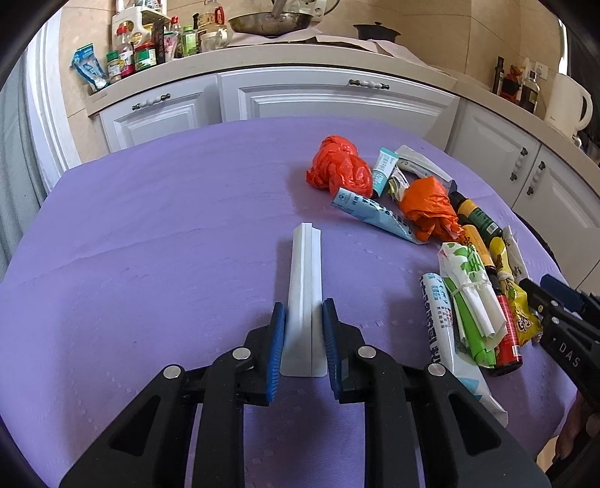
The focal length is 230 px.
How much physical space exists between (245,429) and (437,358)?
0.099m

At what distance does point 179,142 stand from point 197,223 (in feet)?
0.750

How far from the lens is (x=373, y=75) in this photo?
1.545ft

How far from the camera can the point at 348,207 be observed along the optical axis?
16.5 centimetres

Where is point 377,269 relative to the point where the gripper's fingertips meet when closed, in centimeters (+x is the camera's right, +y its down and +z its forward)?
(5.0, -2.3, 2.0)

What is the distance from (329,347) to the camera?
0.089 metres

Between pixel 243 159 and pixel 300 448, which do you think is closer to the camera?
pixel 300 448

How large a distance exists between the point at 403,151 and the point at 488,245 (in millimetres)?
157

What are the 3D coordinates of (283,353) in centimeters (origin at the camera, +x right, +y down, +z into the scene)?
(-0.9, 4.9, 10.4)

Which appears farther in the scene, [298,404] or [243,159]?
[243,159]

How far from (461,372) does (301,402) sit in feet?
0.255

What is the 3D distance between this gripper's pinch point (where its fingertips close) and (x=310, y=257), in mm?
32

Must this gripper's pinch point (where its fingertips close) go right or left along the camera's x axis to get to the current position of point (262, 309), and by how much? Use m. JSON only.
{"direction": "left", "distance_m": 0.023}

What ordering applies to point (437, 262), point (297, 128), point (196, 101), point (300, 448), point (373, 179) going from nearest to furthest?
point (300, 448), point (437, 262), point (373, 179), point (297, 128), point (196, 101)

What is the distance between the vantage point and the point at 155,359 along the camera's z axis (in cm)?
10.2

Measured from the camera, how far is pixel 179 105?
46.1cm

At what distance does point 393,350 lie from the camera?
112mm

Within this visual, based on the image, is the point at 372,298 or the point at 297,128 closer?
the point at 372,298

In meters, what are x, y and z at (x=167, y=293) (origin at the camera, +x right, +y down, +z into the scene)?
(-0.090, 0.028, 0.132)

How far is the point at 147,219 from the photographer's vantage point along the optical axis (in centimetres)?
18.3

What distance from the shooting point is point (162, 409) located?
0.152 ft

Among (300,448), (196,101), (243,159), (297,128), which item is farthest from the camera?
(196,101)

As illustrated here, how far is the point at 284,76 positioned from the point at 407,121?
1.342ft

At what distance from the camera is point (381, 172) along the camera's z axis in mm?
209

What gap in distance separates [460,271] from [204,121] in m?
0.657

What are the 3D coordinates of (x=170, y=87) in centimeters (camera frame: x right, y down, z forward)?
(-34.8, -42.9, 41.0)

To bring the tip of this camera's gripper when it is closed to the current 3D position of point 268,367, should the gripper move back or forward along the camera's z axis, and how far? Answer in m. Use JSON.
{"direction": "back", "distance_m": 0.057}
